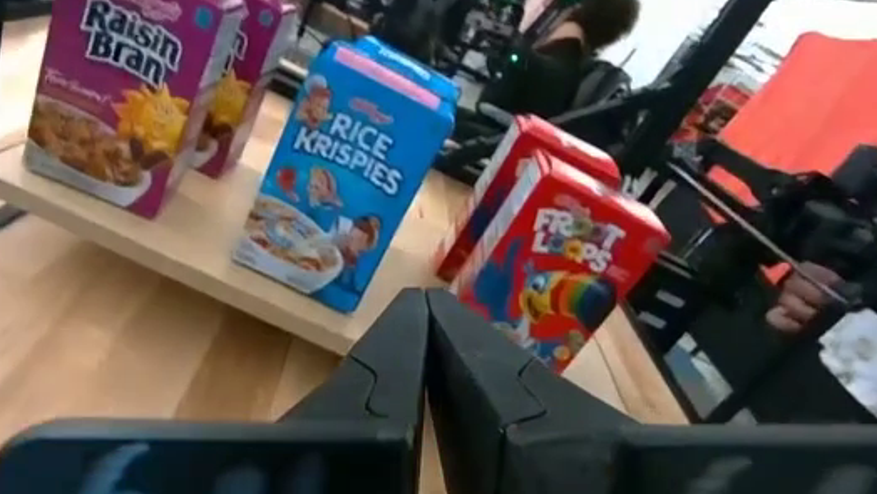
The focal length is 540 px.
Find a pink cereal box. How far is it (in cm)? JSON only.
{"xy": [148, 15], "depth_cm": 25.3}
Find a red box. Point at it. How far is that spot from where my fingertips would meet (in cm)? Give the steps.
Where the fingertips would meet: at (430, 316), depth: about 11.0 cm
Red box: at (571, 241), depth: about 28.4 cm
Ahead = object depth - fingertip depth = 28.4 - 11.0 = 17.4 cm
Right of the fingertips: about 9.0 cm
Down from the fingertips: about -0.8 cm
Straight-line distance = sqrt(ahead^2 + right^2 + down^2) = sqrt(17.4^2 + 9.0^2 + (-0.8)^2) = 19.6 cm
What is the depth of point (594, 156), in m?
0.354
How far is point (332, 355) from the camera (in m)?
0.343
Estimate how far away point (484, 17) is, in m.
0.558
